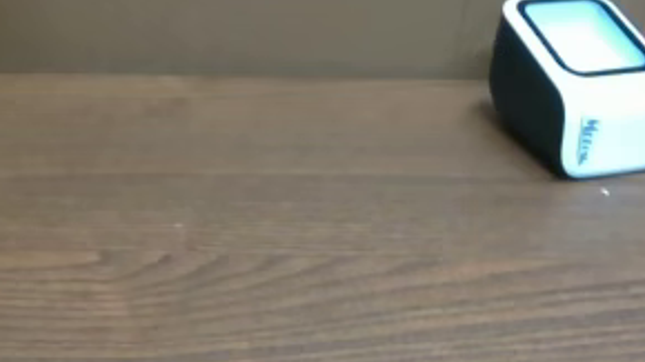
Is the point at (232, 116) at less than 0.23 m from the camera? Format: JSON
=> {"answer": false}
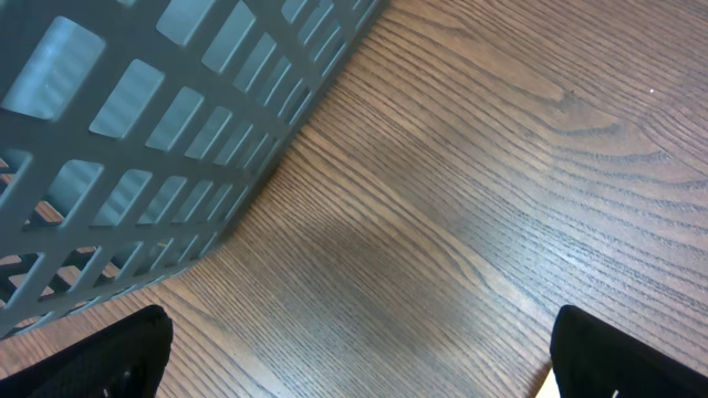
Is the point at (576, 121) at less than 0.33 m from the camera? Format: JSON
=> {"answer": true}
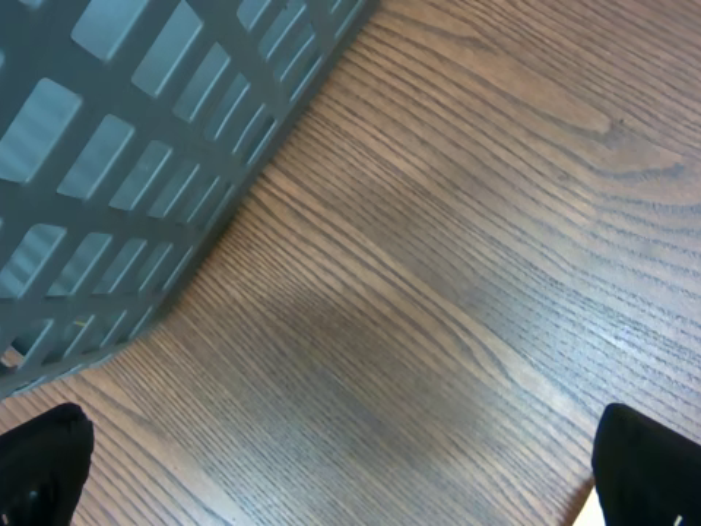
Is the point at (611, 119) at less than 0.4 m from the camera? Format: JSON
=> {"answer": true}
